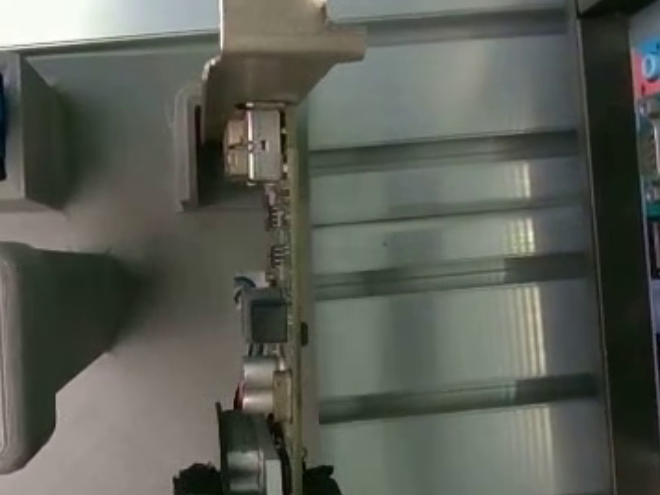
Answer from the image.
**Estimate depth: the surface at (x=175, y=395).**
0.224 meters

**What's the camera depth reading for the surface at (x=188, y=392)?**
0.225 meters

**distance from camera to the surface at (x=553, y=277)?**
0.247 meters

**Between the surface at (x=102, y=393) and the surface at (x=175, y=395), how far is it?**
0.023 meters

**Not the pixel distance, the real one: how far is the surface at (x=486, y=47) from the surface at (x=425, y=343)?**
0.098 meters

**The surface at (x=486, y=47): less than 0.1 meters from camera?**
No

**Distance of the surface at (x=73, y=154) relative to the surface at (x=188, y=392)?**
0.082 meters

